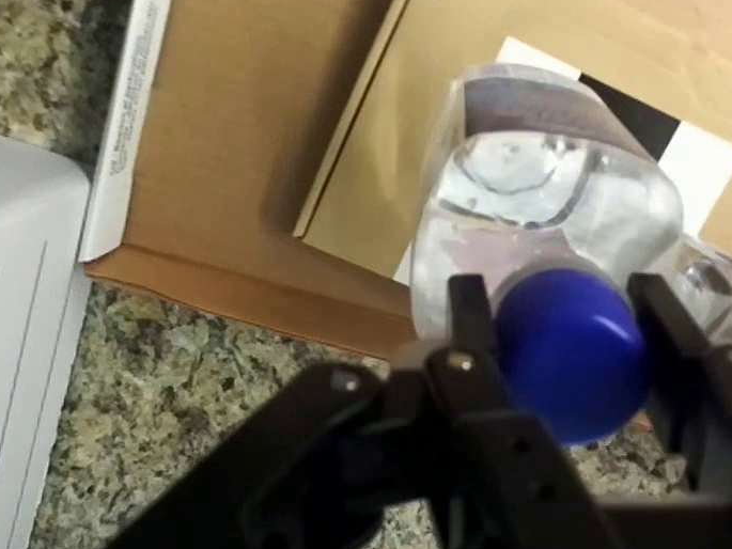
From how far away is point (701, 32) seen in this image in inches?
14.35

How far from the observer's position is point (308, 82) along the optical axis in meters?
0.380

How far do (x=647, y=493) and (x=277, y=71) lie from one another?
0.312 meters

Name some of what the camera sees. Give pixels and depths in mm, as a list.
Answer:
- blue cap (570,359): 143 mm

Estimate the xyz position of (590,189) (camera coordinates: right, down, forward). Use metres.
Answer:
(0.057, -0.022, 0.195)

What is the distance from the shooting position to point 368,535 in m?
0.125

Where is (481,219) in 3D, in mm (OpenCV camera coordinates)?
(30, -14, 200)

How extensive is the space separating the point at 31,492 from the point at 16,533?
2.2 centimetres

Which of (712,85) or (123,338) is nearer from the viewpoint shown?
(712,85)

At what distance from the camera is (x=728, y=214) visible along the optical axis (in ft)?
1.202

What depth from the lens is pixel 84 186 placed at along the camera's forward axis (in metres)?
0.365

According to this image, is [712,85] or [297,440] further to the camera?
[712,85]

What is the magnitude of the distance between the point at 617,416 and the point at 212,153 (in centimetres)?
28.8

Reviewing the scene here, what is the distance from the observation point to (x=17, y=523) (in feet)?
1.414

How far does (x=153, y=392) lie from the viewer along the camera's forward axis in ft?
1.420

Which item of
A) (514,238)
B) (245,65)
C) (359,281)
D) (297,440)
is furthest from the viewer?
(359,281)

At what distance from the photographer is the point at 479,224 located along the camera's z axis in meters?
0.199

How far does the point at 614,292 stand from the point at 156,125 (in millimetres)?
291
